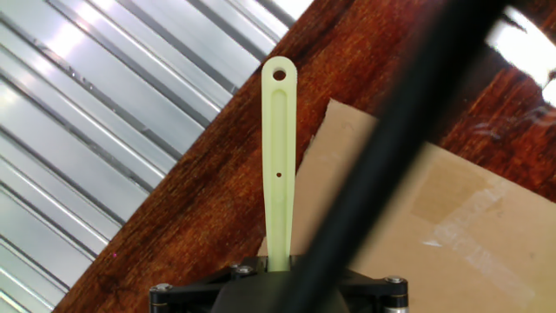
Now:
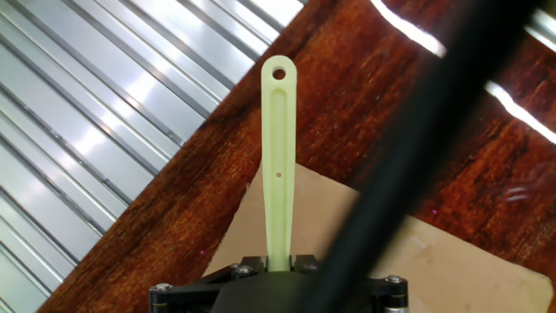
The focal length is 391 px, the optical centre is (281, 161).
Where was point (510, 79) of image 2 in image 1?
out of view
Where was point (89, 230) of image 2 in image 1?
[133, 186]
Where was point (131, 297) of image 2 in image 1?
[188, 257]
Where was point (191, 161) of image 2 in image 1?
[247, 109]
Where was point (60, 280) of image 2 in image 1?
[104, 242]
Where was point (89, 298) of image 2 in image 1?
[139, 260]
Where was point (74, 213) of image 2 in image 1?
[113, 168]
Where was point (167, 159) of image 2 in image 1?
[218, 107]
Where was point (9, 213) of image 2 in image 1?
[33, 169]
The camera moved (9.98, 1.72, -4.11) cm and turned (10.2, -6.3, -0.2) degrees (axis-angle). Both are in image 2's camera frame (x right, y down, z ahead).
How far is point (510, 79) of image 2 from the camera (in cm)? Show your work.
Same point in image 1: out of view, so can't triangulate
Depth ≈ 38.7 cm
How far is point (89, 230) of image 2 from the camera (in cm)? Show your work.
Same point in image 1: (133, 186)
Lens distortion: small
Without the rotation = (133, 186) rotated by (-10.2, 6.3, 0.2) degrees = (177, 255)
Parallax in x = 177 − 89 = 88 px
Pixels from centre = 177 − 281 = -104 px
Depth = (focal length × move right − pixels from centre × move ahead) / parallax = (391 × 9.98 − (-104) × (-4.11)) / 88 = (3902.18 − 427.44) / 88 = 3474.74 / 88 = 39.5 cm
